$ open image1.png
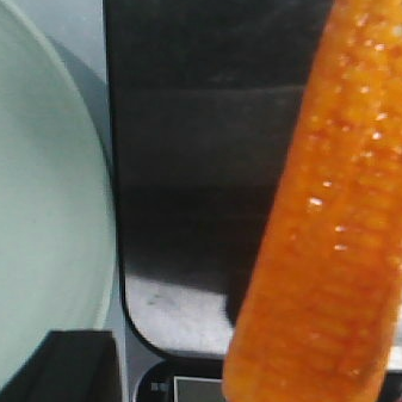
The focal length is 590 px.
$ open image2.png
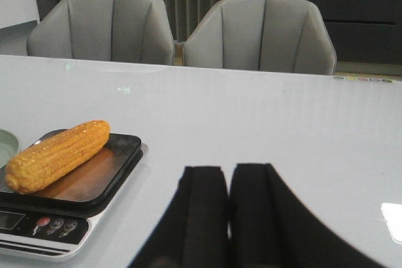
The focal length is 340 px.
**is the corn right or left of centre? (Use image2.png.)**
Left.

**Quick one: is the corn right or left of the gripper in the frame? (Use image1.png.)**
Right.

